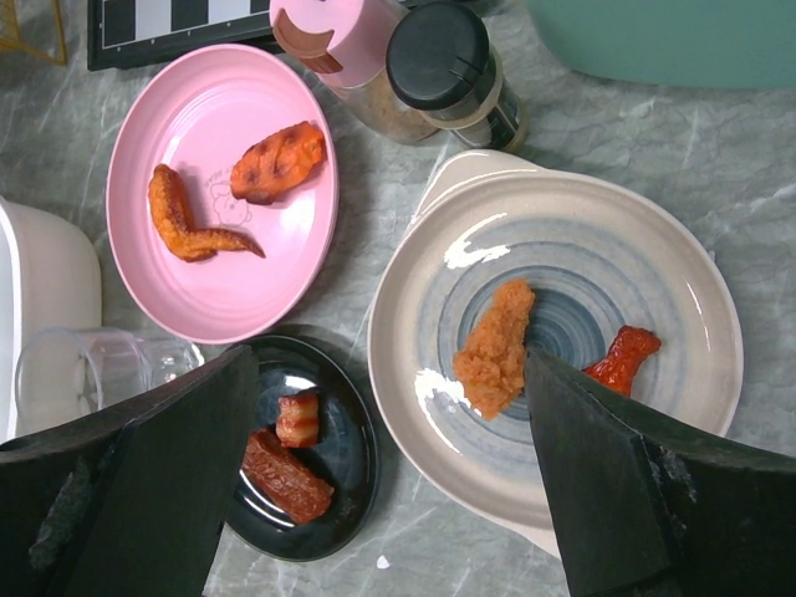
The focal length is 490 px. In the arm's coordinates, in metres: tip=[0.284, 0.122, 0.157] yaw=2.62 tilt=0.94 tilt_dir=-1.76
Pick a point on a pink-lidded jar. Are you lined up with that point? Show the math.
Pink-lidded jar: pixel (338, 37)
Spot straight below the gripper: (485, 332)
Error right in the image ≈ -0.040 m
Error up in the image ≈ 0.122 m
Image right, in the arm's axes = (cos(yaw), sin(yaw)) = (cos(2.62), sin(2.62)) = (-0.867, 0.498)
Image up, in the arm's axes = (-sin(yaw), cos(yaw)) = (-0.498, -0.867)
Move = error right · image right + error up · image up = -0.040 · (-0.867, 0.498) + 0.122 · (-0.498, -0.867) = (-0.026, -0.126) m
Target = tip + move = (0.284, 0.122) + (-0.026, -0.126) = (0.258, -0.004) m
Length of the move = √((-0.026)² + (-0.126)²) = 0.129 m
Lined up (within 0.02 m)? 0.129 ≥ 0.02, so no
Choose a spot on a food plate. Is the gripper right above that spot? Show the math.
Food plate: pixel (222, 98)
Spot straight below the gripper: (485, 332)
Error right in the image ≈ -0.196 m
Error up in the image ≈ 0.157 m
Image right, in the arm's axes = (cos(yaw), sin(yaw)) = (cos(2.62), sin(2.62)) = (-0.867, 0.498)
Image up, in the arm's axes = (-sin(yaw), cos(yaw)) = (-0.498, -0.867)
Move = error right · image right + error up · image up = -0.196 · (-0.867, 0.498) + 0.157 · (-0.498, -0.867) = (0.092, -0.234) m
Target = tip + move = (0.284, 0.122) + (0.092, -0.234) = (0.376, -0.112) m
Length of the move = √(0.092² + (-0.234)²) = 0.251 m
Lined up (within 0.02 m)? 0.251 ≥ 0.02, so no
